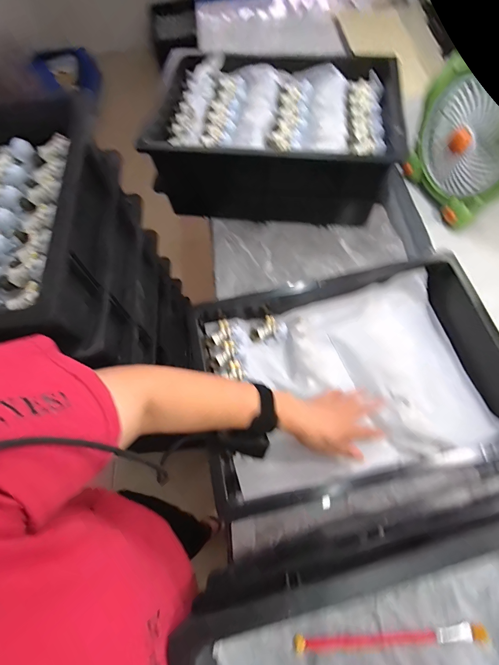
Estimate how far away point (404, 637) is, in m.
0.287
